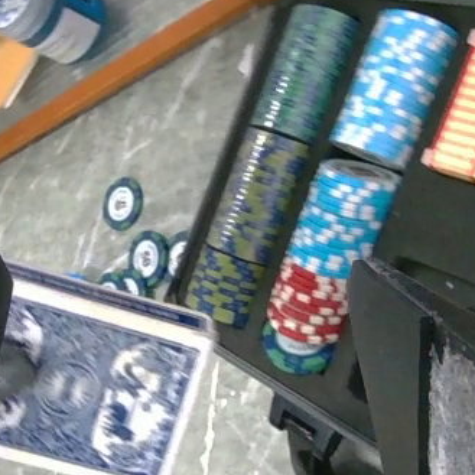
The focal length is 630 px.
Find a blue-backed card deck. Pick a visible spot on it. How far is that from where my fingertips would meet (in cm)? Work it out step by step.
Where the fingertips would meet: at (178, 273), depth ≈ 14.9 cm
Blue-backed card deck: at (90, 425), depth ≈ 21.9 cm
Forward = object depth − fingertip depth = 21.9 − 14.9 = 7.0 cm
Right of the fingertips ≈ -3.4 cm
Down from the fingertips ≈ 6.2 cm
Straight-line distance = √(forward² + right² + down²) = √(7.0² + (-3.4)² + 6.2²) = 9.9 cm
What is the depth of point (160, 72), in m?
0.483
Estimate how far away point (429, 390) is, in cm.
9.5
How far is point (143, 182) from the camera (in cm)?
47.1
